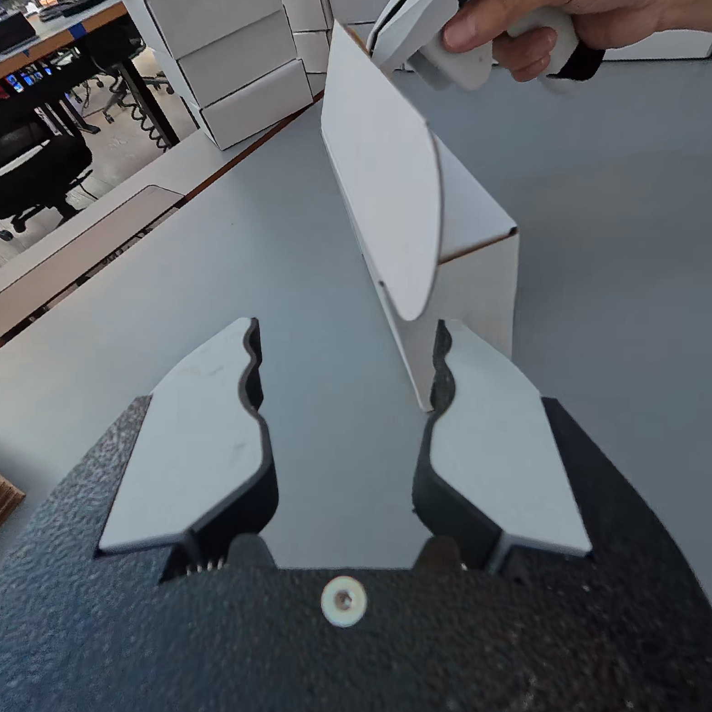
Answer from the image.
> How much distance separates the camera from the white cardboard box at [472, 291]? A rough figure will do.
5 inches or so.
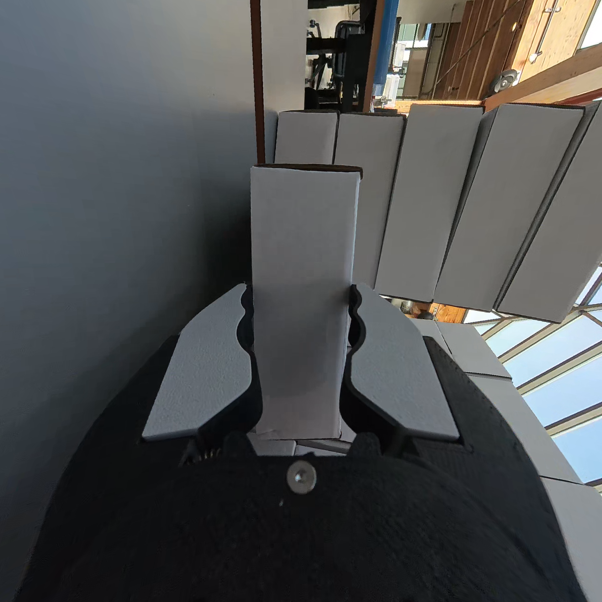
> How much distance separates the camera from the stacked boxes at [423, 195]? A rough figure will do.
8 inches or so.
